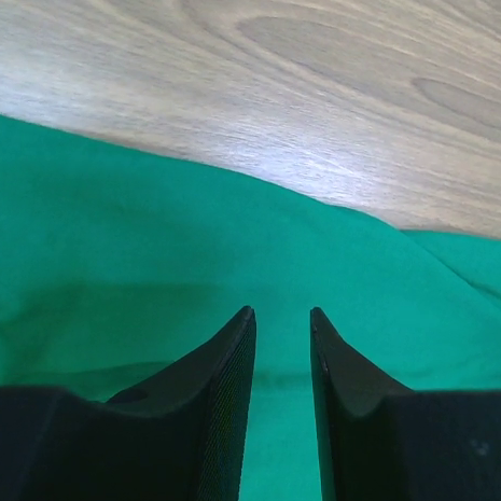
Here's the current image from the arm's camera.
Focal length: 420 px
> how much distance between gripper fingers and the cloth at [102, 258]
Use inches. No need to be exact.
3 in
